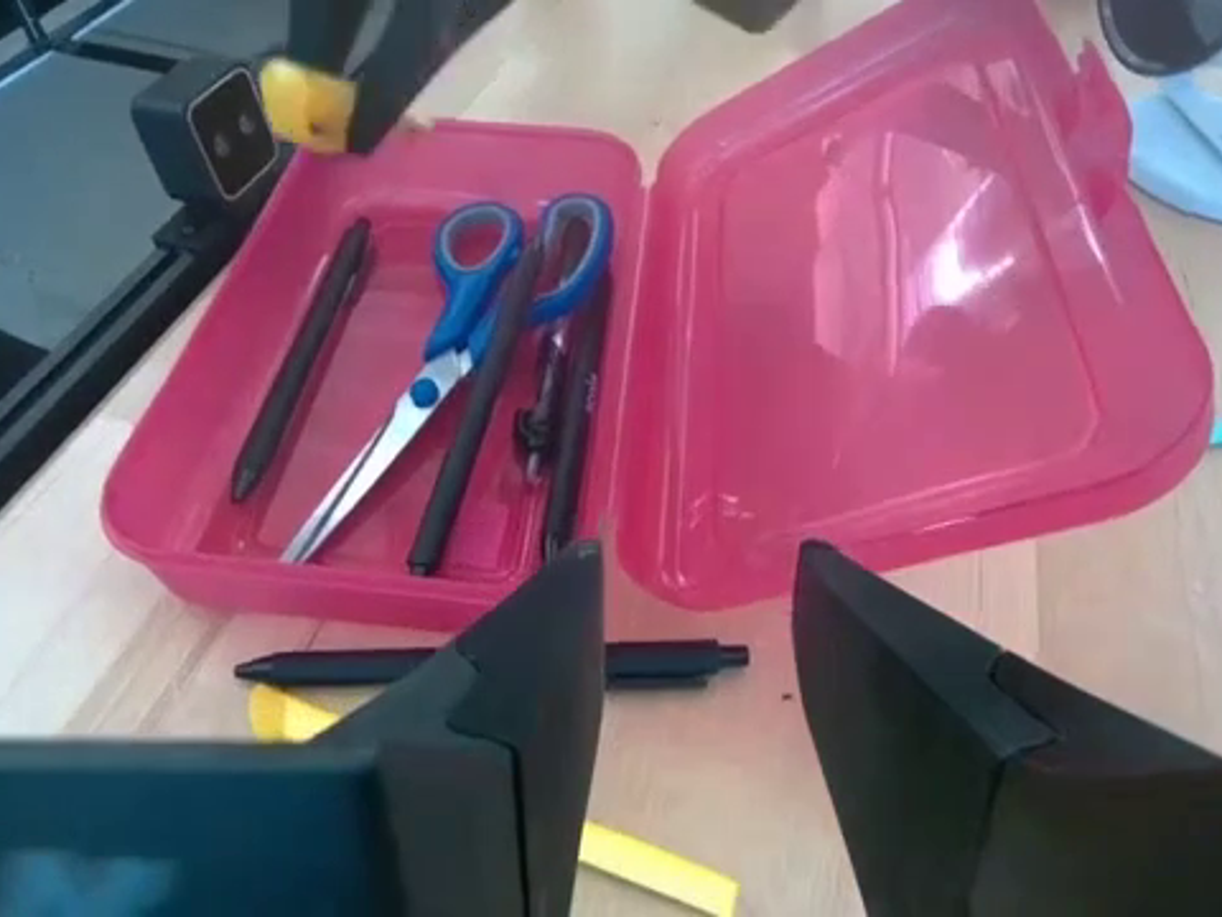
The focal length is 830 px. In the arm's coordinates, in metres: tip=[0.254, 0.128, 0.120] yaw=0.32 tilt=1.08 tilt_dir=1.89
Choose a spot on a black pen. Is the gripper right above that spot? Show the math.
Black pen: at (665, 663)
Spot straight below the gripper: (649, 858)
Error right in the image ≈ 0.005 m
Error up in the image ≈ 0.051 m
Image right, in the arm's axes = (cos(yaw), sin(yaw)) = (cos(0.32), sin(0.32)) = (0.949, 0.315)
Image up, in the arm's axes = (-sin(yaw), cos(yaw)) = (-0.315, 0.949)
Move = error right * image right + error up * image up = 0.005 * (0.949, 0.315) + 0.051 * (-0.315, 0.949) = (-0.011, 0.050) m
Target = tip + move = (0.254, 0.128) + (-0.011, 0.050) = (0.243, 0.178) m
Distance to move = sqrt((-0.011)^2 + 0.050^2) = 0.051 m
Lined up (within 0.02 m)? 0.051 >= 0.02, so no
